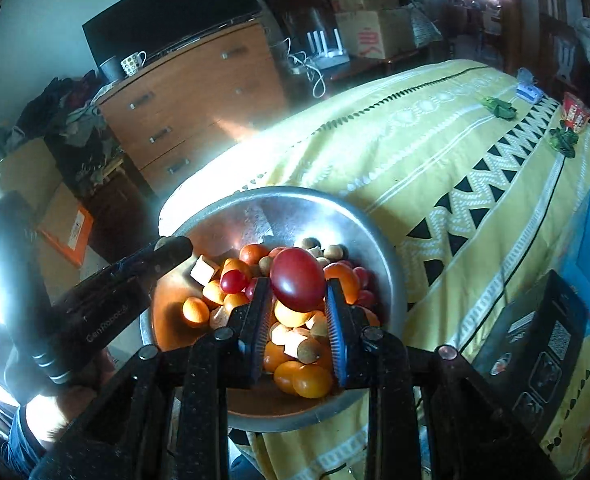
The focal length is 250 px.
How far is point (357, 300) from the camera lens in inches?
9.23

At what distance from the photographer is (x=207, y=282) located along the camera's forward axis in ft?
0.947

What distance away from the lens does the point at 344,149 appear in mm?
450

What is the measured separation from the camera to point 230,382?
65 millimetres

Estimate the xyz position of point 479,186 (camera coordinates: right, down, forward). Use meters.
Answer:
(0.313, -0.086, 0.329)

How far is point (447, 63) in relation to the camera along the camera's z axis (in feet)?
2.204

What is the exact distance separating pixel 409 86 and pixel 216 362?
77.9 cm

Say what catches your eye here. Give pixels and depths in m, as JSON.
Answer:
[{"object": "glossy red tomato-like fruit", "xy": [297, 279], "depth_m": 0.107}, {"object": "fruit-filled metal bowl", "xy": [384, 253], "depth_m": 0.249}]

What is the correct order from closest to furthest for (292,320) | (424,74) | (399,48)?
(292,320) → (424,74) → (399,48)

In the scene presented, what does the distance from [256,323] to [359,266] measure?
219 millimetres

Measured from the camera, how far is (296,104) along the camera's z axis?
1148mm

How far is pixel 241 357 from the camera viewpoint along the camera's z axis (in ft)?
0.235

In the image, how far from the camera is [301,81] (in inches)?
42.07

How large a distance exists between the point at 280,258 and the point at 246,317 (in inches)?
1.41

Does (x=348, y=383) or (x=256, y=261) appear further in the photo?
(x=256, y=261)

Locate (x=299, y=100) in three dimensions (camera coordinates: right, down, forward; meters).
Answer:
(0.024, -0.717, 1.145)

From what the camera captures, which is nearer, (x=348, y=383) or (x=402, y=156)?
(x=348, y=383)

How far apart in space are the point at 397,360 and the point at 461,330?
0.233 metres
